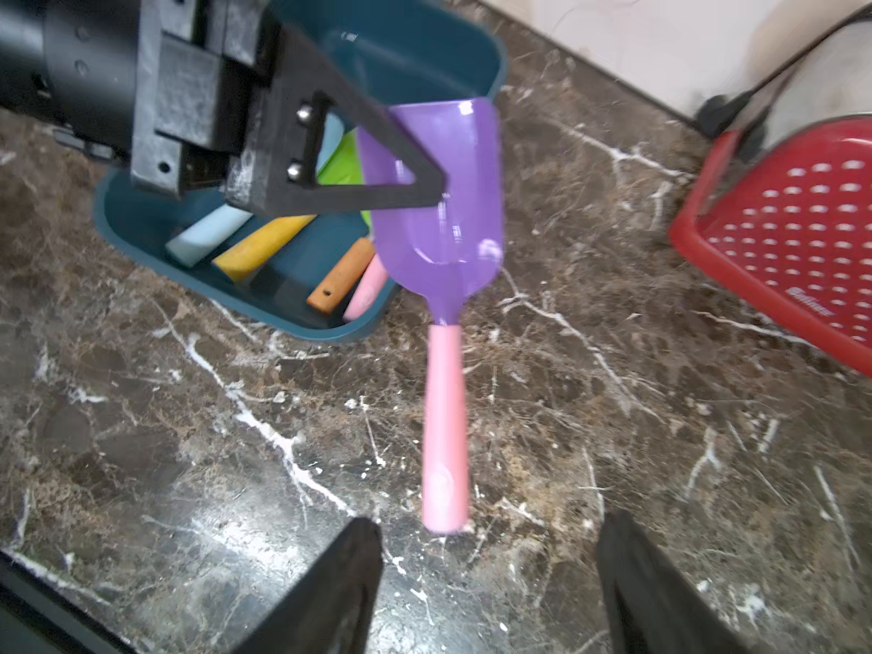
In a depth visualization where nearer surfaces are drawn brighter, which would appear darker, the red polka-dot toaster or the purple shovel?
the red polka-dot toaster
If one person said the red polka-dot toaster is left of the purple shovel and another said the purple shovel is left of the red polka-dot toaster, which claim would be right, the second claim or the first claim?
the second claim
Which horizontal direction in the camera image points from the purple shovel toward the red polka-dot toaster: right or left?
right
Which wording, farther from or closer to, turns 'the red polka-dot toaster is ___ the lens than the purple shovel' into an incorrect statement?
closer to
